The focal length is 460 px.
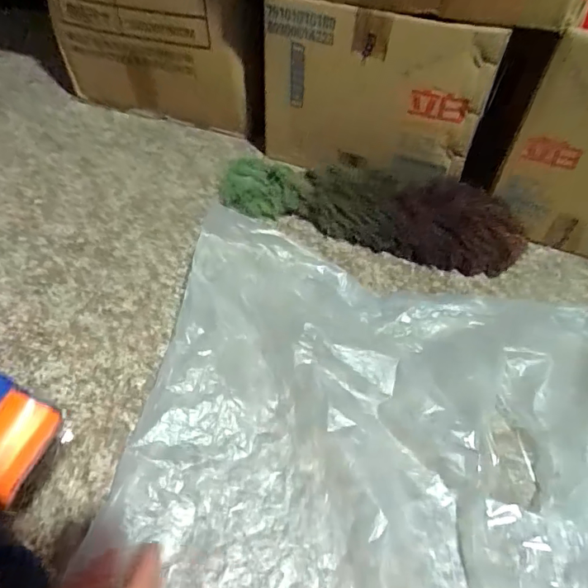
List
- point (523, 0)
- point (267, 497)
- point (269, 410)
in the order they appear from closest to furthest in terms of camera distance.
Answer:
point (267, 497), point (269, 410), point (523, 0)

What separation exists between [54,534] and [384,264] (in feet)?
1.496

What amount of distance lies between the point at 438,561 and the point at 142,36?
793mm

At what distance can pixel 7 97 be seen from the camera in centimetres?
88.4

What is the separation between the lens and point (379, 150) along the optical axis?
26.42 inches

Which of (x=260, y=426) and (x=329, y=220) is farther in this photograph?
(x=329, y=220)

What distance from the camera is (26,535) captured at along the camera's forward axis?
377 millimetres

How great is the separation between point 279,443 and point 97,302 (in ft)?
0.922

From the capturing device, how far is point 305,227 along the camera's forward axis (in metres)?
0.653

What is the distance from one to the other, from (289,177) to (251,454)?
1.272 ft

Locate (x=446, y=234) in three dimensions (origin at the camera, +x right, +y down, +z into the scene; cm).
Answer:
(19.5, -7.7, 59.2)

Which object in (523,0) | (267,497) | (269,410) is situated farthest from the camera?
(523,0)

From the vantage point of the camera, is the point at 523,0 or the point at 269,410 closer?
the point at 269,410

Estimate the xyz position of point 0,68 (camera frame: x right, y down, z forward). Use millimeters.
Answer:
(-614, -470, 965)

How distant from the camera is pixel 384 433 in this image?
43.2cm

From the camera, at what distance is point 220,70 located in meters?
0.728

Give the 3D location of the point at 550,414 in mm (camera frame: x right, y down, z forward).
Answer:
(247, 116, 444)

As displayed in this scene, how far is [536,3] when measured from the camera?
1.820 feet

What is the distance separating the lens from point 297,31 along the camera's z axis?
1.995 feet

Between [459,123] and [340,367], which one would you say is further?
[459,123]

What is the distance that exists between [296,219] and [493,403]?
1.151 feet

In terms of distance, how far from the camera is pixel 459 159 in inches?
25.08

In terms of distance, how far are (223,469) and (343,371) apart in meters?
0.144
